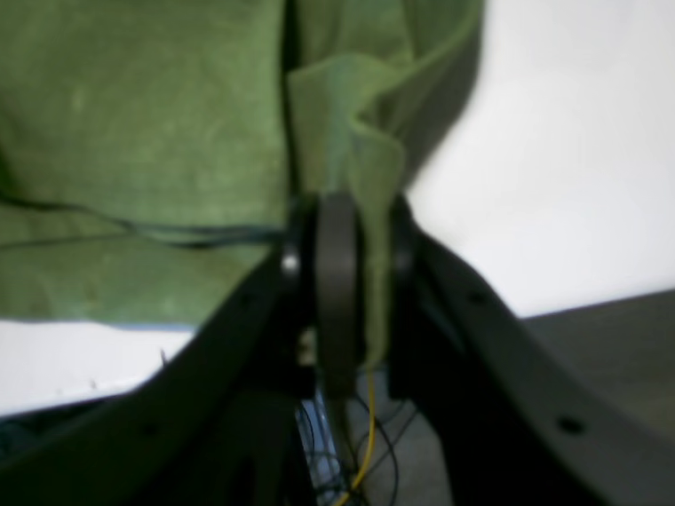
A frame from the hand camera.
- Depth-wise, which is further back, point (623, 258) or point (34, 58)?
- Point (34, 58).
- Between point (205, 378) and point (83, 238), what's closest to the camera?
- Point (205, 378).
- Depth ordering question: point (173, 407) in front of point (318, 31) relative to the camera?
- Yes.
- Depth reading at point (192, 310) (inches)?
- About 5.7 in.
